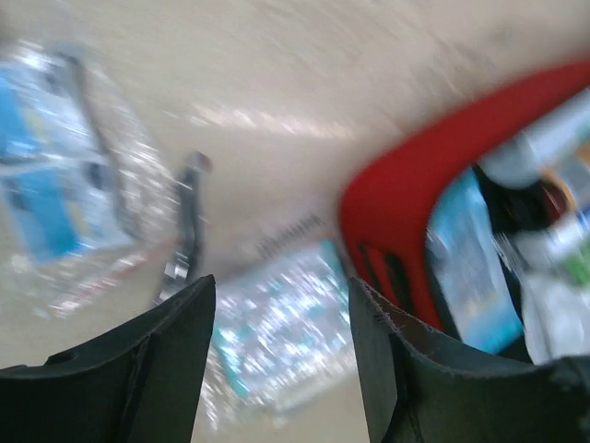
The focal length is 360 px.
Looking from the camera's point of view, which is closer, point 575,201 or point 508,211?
point 575,201

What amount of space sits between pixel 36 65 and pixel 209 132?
8.2 cm

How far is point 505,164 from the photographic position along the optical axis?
8.86 inches

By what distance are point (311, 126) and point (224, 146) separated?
0.053 metres

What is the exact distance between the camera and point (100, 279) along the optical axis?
190 mm

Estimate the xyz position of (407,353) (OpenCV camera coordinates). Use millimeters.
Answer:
(22, 27, 74)

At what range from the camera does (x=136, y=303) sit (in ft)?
0.650

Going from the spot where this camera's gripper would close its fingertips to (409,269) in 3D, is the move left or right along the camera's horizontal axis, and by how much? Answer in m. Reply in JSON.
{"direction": "right", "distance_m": 0.059}

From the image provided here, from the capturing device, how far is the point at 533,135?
0.206 metres

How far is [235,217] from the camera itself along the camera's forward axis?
0.208m

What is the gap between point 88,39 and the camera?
6.72 inches

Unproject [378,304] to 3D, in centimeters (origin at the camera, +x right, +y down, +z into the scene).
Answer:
(2.3, 2.4, 10.9)

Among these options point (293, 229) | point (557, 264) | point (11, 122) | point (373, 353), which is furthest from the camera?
point (557, 264)

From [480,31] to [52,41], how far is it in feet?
0.834

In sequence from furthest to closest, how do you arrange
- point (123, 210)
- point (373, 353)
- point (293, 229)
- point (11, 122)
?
point (293, 229) > point (123, 210) > point (11, 122) > point (373, 353)

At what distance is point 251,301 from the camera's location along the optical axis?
0.721ft

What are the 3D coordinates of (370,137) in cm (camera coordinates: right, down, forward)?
(4.4, -5.5, 22.8)

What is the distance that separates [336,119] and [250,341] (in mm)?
147

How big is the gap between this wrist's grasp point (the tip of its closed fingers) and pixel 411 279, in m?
0.066

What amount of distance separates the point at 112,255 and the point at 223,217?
0.202ft

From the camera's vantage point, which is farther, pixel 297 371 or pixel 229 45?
pixel 297 371

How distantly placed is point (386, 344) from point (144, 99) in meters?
0.167

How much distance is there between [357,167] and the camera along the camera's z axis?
0.748ft

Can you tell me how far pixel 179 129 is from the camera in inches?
7.49

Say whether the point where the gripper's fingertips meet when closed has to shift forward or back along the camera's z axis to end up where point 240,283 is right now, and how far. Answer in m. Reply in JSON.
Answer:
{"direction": "forward", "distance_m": 0.068}

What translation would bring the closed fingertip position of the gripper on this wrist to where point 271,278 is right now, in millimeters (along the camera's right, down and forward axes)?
(-10, 9, 73)
